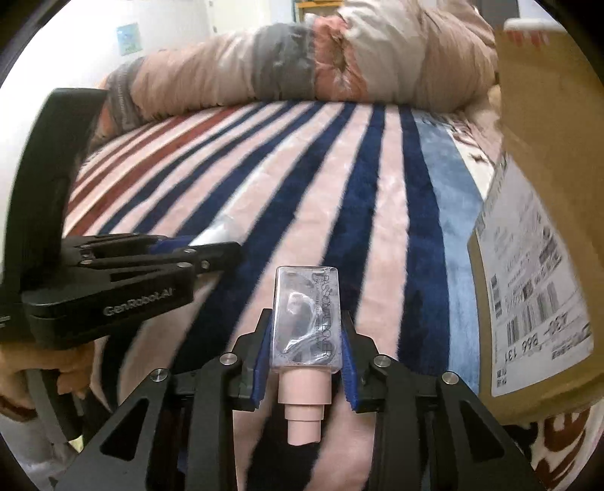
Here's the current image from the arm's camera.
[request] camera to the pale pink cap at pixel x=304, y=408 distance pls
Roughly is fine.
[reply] 84 millimetres
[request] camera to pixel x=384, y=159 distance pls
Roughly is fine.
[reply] 258 millimetres
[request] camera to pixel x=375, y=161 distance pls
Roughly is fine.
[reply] 255 millimetres
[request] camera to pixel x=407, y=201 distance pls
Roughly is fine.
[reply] 202 millimetres
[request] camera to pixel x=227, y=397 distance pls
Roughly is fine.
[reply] 60 millimetres
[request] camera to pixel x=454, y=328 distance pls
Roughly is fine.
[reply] 122 millimetres
